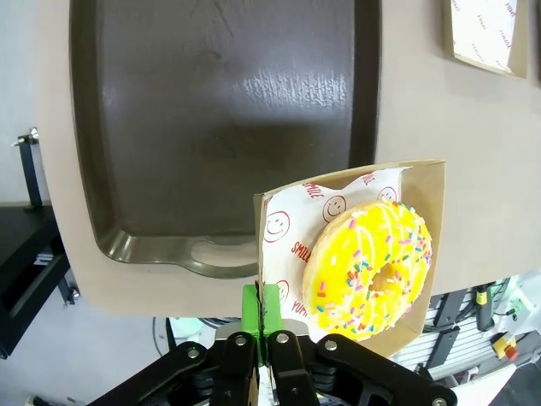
Q1. Please compare point (298,131) and point (384,238) and say which is nearer to the camera.
A1. point (384,238)

Q2. Find the depth of point (438,108). Use centimeters. Digits only.
A2. 29.9

Q3. What's the range from the camera to point (73,95)? Use centimeters. Digits only.
A3. 23.5

Q4. Would point (367,314) be more than 10 cm from the camera in this shot?
A4. Yes

Q5. how far away is point (498,247) from the camera in this shot
Use centimeters. Digits only.
A5. 38.8

Q6. Could you estimate how far point (239,120) is from the camera? Use centimeters. Digits only.
A6. 28.4

